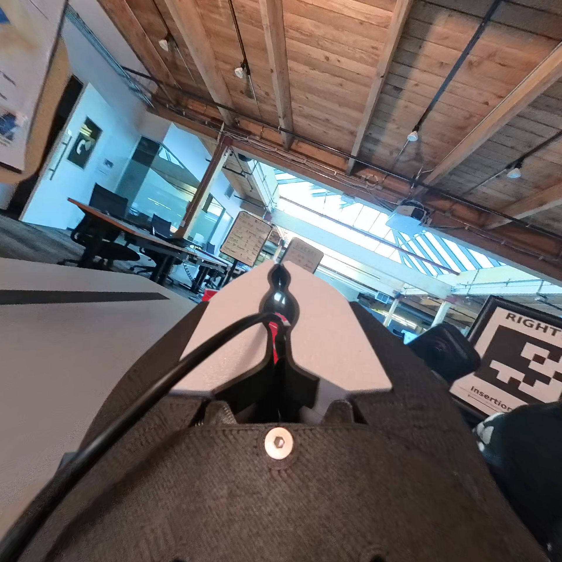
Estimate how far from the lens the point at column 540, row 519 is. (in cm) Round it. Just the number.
24
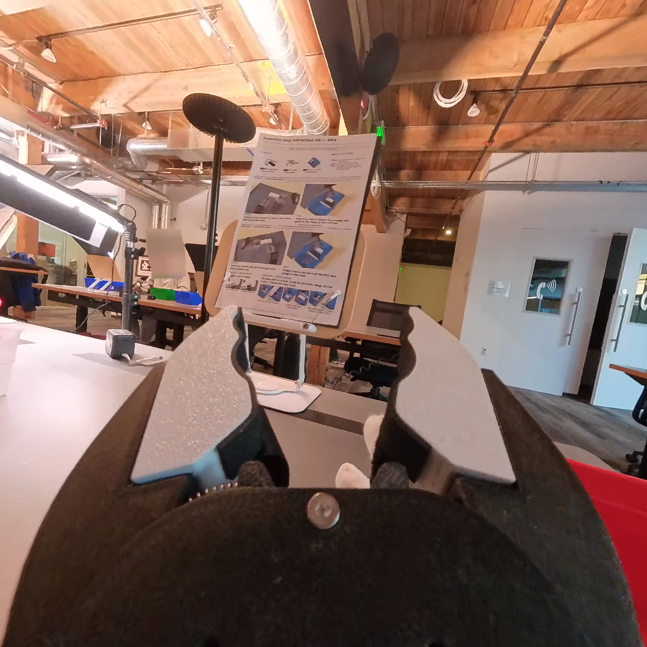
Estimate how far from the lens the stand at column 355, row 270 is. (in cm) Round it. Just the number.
53
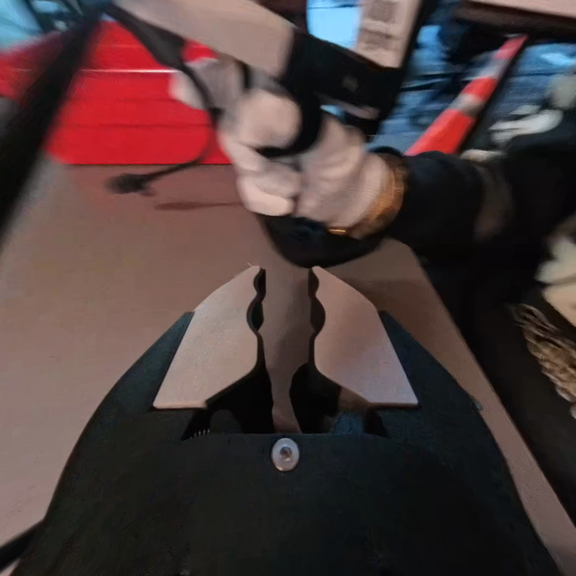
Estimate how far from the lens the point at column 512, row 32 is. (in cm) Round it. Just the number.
35
